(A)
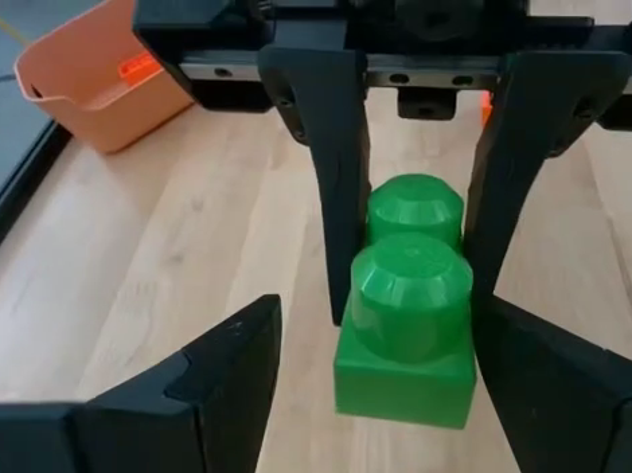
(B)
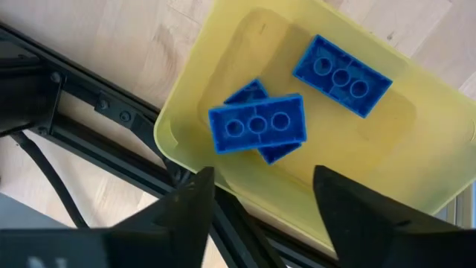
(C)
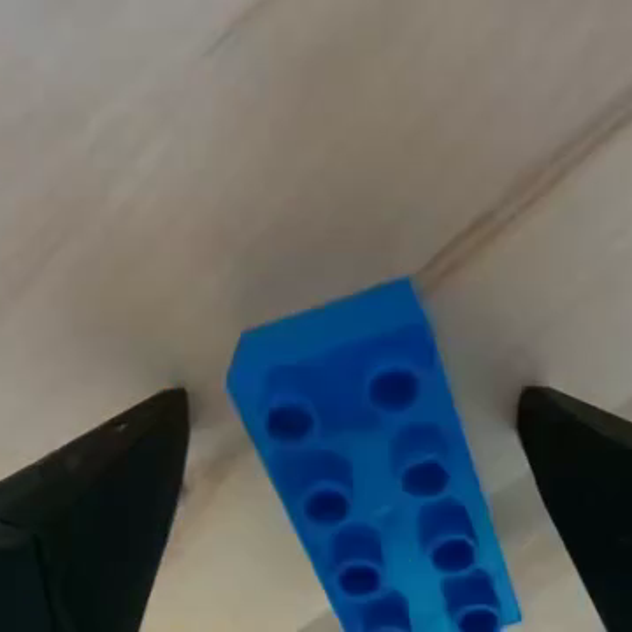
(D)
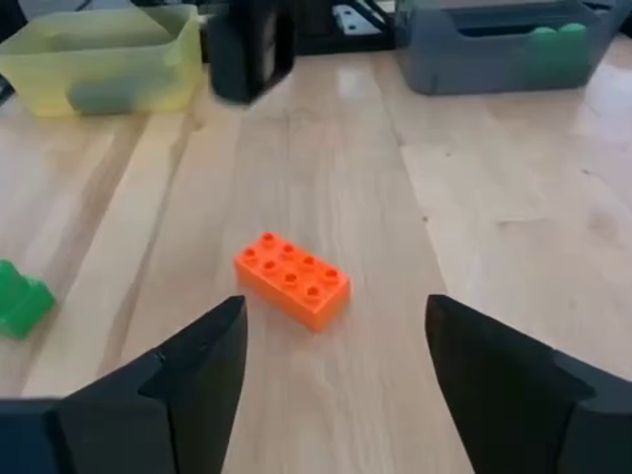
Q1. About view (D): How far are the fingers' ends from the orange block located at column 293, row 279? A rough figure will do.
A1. 13cm

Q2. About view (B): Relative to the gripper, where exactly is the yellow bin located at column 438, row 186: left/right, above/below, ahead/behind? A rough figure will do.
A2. right: 15cm, then down: 5cm, then forward: 7cm

